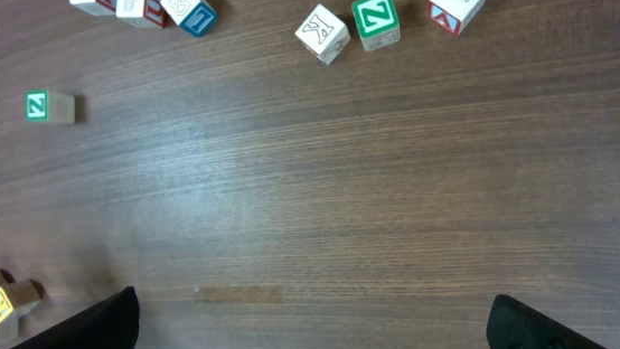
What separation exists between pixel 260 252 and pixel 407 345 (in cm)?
14.7

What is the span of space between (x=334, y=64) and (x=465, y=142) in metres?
0.125

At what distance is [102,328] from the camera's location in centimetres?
7.8

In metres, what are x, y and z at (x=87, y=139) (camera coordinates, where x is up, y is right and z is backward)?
(0.037, -0.231, -0.378)

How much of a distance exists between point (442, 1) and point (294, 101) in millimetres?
137

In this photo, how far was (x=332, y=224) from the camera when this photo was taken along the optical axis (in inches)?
12.19

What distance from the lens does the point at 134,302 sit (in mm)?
94

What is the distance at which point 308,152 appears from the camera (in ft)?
1.035

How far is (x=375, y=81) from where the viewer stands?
0.301 m

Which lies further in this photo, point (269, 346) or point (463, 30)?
point (269, 346)

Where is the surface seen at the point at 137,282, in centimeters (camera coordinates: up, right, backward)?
(-10.8, -17.3, -36.2)

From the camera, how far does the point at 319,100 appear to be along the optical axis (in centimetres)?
31.3

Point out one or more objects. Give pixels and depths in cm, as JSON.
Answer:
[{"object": "green cube", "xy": [37, 106], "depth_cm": 35.6}]

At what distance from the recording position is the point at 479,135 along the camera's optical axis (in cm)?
28.0

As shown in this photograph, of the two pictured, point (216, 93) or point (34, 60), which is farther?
point (34, 60)

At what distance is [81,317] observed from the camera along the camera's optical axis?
7.4 centimetres

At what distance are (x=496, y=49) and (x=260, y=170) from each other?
0.215 meters

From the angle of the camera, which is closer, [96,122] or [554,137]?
[554,137]
